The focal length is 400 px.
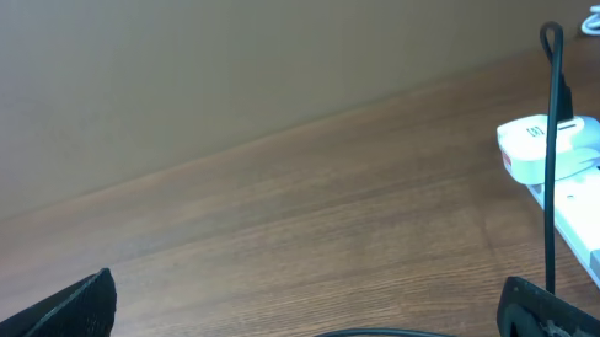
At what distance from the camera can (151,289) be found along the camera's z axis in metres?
0.42

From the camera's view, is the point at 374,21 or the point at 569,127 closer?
the point at 569,127

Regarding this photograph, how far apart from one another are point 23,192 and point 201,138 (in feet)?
1.20

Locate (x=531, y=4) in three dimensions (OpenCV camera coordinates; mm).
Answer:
(314, -223, 521)

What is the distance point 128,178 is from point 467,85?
22.65 inches

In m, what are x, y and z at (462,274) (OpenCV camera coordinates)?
(0.120, 0.078, 0.295)

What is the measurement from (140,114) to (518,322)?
2.118ft

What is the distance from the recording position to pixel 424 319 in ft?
0.91

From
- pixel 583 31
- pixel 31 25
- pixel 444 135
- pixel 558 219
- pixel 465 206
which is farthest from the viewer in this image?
pixel 31 25

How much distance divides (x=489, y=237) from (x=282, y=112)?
388 mm

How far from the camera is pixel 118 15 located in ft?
1.84

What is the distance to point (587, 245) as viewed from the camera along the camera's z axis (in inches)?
9.93

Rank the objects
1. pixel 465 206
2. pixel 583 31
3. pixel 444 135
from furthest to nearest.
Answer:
1. pixel 583 31
2. pixel 444 135
3. pixel 465 206

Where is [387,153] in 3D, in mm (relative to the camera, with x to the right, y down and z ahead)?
(104, -19, 471)

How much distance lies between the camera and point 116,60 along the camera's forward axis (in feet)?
1.96

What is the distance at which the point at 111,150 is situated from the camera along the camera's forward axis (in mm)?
682

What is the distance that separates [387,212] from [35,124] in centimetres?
60.6

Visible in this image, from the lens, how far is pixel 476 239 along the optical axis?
1.039 ft

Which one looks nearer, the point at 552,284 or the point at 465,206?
the point at 552,284

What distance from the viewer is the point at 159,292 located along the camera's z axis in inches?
16.29

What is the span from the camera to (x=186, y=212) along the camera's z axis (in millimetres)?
533

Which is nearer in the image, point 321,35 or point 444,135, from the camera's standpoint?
point 444,135

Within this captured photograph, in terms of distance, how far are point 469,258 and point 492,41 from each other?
0.38m
